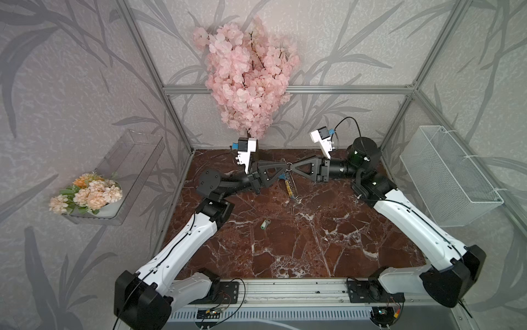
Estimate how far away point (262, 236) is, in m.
0.893
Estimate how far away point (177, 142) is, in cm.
114.8
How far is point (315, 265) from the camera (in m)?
0.814
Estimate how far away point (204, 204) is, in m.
0.545
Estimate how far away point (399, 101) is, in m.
1.035
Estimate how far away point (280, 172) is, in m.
0.555
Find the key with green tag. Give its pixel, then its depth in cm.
(266, 222), 92.8 cm
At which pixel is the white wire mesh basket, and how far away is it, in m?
(444, 190), 0.791 m
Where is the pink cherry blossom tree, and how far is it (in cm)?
(248, 84), 76.3 cm
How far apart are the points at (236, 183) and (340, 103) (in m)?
0.768
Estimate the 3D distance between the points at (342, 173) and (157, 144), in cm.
65.8
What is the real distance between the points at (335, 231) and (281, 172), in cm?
51.2
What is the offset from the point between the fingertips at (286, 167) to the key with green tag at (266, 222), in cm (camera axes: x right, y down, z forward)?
-7.6, 25.6, 37.2
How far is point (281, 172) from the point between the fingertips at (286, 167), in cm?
1.8
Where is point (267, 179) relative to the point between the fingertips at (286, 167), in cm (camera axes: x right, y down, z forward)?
-5.2, 3.2, -0.1
